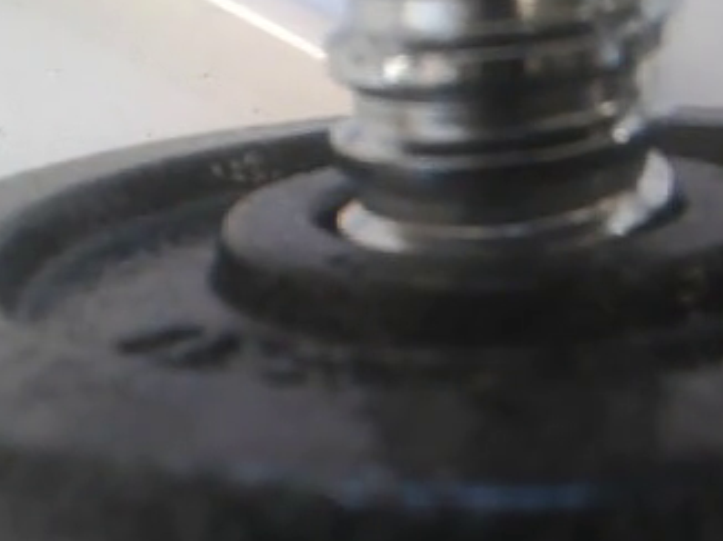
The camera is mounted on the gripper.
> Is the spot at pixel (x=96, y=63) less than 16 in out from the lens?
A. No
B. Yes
B. Yes
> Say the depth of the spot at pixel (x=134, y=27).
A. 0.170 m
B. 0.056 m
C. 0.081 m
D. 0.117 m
A. 0.170 m
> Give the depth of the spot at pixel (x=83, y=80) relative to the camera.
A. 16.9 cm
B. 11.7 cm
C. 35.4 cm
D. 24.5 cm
A. 16.9 cm
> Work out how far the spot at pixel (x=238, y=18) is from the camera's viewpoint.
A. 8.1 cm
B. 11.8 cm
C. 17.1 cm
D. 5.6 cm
C. 17.1 cm
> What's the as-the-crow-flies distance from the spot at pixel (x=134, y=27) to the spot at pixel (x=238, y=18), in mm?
15 mm.
